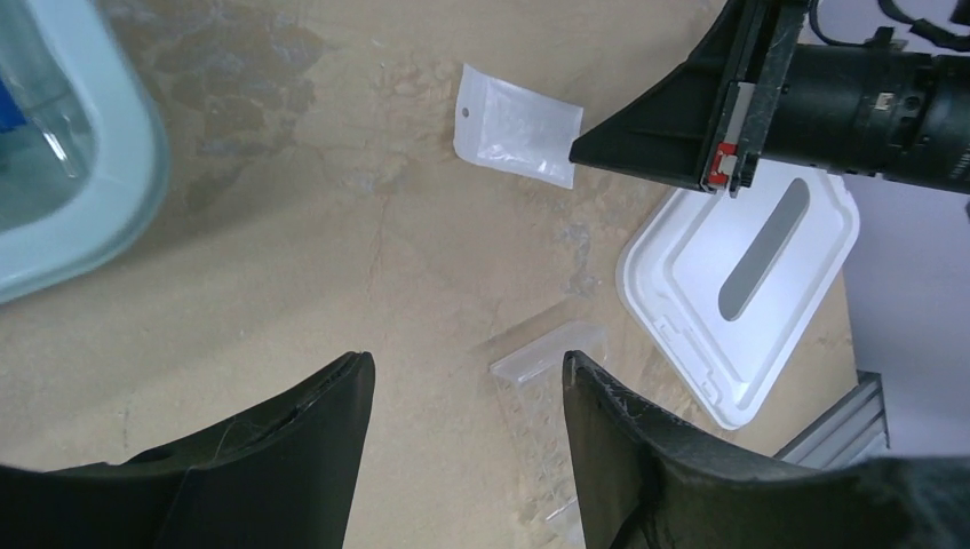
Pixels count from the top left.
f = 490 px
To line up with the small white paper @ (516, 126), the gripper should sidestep right.
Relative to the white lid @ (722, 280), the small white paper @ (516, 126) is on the left in the image.
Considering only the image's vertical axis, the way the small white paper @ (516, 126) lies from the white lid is up.
